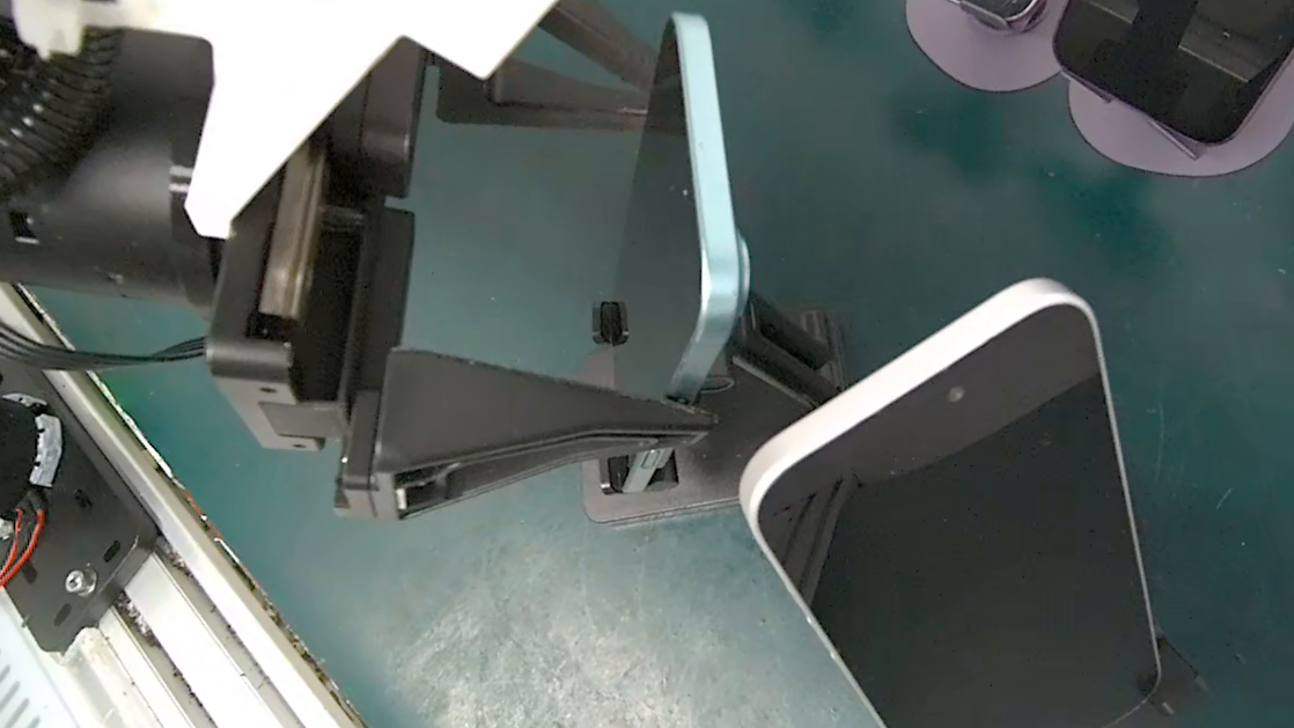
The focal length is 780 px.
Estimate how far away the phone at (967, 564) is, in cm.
15.8
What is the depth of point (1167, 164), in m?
0.308
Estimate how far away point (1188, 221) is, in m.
0.301
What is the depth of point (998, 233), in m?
0.319
